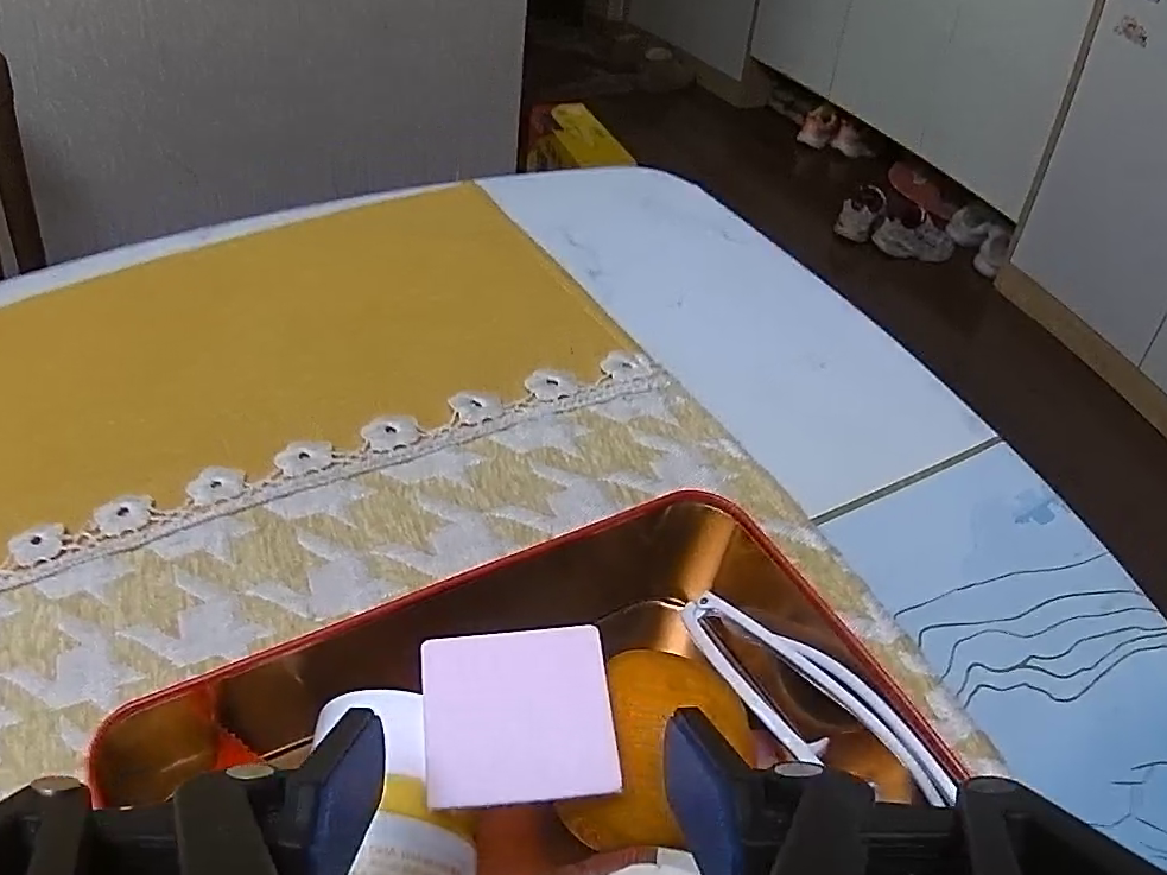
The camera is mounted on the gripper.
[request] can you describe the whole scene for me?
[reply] a gripper is over a red-rimmed tin with a coppery gold inside, holding a pale pink square, a white and yellow container, something orange and a white hinged tool. the tin sits on a white table with a yellow runner that has a flower lace trim and a patterned section. behind the table there's a dark floor with shoes by some white cabinets.
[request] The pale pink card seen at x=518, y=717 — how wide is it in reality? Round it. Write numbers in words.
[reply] four centimetres
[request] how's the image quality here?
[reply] a bit soft and grainy, dim in the background
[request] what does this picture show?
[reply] it shows a gripper's view of an open metal tin of small items on a table with a yellow runner, with shoes near cabinets in the background.
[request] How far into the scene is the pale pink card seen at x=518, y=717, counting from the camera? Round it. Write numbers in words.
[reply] nineteen centimetres
